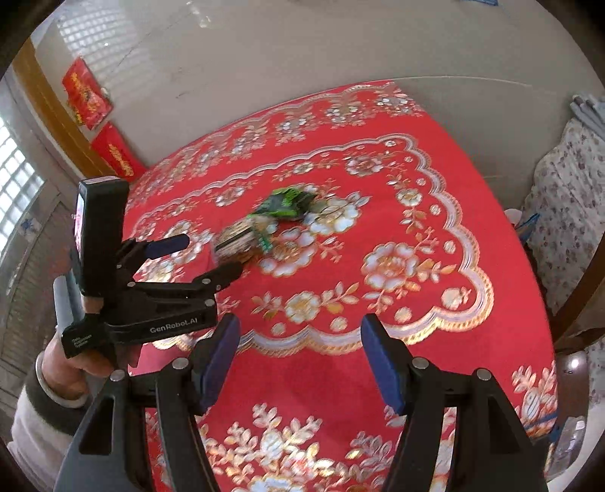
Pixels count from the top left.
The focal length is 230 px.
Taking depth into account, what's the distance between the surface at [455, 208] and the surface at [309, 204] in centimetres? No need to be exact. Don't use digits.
Sixteen centimetres

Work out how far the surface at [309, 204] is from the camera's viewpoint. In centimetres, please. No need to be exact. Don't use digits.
Twenty-six centimetres

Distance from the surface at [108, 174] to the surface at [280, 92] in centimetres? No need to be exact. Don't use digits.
Seventy-two centimetres

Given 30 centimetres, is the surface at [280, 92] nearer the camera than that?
Nope

